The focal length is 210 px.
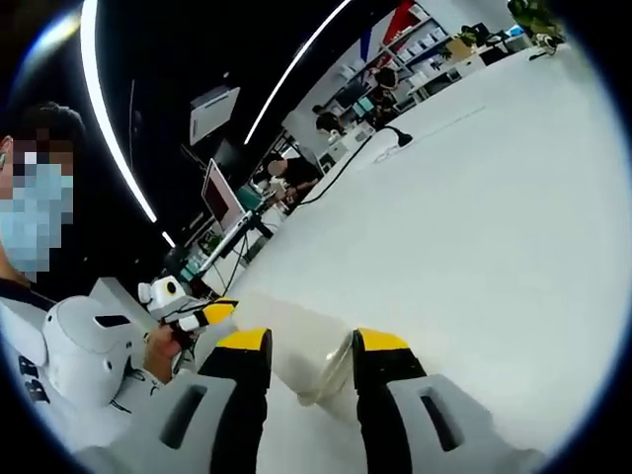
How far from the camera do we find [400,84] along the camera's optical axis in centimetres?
316.7

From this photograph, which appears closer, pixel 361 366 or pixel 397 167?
pixel 361 366

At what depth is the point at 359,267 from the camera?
0.202 metres

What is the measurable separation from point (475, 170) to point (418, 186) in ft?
0.269

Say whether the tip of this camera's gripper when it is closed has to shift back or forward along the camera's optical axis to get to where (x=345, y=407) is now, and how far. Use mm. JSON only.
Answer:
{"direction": "back", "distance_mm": 35}

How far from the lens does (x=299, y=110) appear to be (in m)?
4.784

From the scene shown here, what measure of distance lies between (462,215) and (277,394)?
8.31 inches

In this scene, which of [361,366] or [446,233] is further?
[446,233]

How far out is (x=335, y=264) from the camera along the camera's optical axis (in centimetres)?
24.6

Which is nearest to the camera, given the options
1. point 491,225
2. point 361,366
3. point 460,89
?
point 361,366

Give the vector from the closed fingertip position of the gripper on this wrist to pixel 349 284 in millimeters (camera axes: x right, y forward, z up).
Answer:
(23, 66, 9)

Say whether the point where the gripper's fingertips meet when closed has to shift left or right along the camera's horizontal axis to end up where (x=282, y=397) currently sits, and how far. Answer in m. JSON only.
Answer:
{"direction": "left", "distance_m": 0.035}

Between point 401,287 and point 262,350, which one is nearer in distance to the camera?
point 262,350

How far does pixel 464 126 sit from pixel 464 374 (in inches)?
13.68

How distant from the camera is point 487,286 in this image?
84mm

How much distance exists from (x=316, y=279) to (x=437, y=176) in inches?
7.68

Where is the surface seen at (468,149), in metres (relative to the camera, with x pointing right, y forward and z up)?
(0.194, 0.190, 0.108)

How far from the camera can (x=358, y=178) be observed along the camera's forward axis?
1.539 ft

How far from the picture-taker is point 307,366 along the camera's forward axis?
10.6 centimetres

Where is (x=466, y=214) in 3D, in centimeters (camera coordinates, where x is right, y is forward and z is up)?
(12.4, 13.4, 1.7)

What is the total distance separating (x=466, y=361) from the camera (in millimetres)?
65

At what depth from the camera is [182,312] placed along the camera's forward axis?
0.299 meters

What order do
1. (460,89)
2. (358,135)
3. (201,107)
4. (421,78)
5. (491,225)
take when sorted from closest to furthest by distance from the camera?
1. (491,225)
2. (460,89)
3. (421,78)
4. (201,107)
5. (358,135)

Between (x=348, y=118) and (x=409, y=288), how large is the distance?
4.717 meters

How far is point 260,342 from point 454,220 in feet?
0.536

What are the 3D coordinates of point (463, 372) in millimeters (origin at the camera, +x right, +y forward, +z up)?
(70, 62, -64)

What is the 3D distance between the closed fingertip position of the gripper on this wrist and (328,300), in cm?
7.2
